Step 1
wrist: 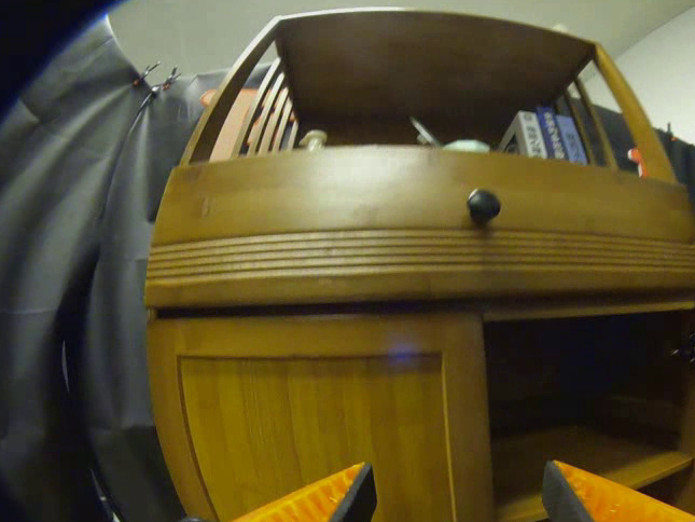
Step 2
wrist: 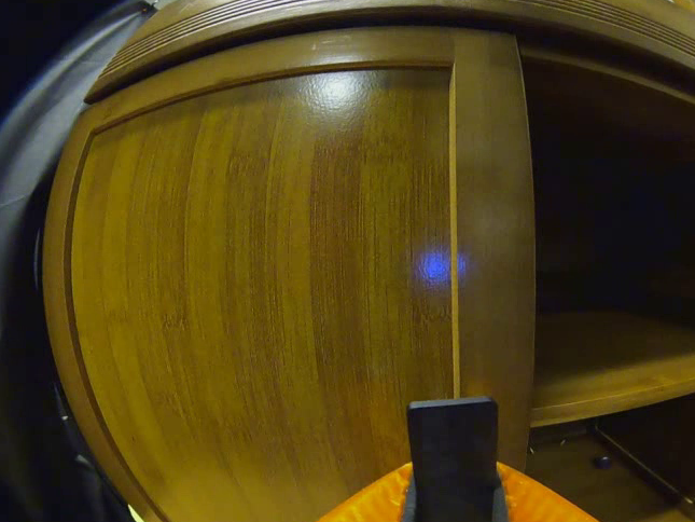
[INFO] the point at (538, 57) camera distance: 12.9 centimeters
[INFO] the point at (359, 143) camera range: 14.8 centimeters
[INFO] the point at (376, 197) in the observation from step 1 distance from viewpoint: 26.6 centimeters
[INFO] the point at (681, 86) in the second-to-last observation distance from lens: 86.0 centimeters
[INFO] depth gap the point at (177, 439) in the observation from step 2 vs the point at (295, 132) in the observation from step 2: 2.3 centimeters
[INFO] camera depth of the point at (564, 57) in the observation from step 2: 12.7 centimeters
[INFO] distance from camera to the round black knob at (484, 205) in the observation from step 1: 24.4 centimeters
